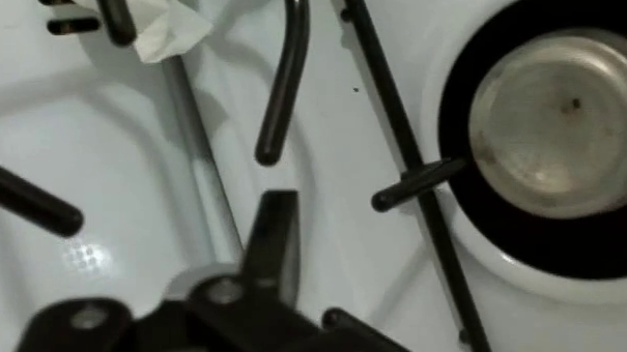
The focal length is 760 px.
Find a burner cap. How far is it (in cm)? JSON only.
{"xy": [574, 109], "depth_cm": 24.3}
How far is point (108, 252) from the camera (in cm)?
25.2
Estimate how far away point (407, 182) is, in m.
0.23
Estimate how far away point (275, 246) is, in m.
0.13
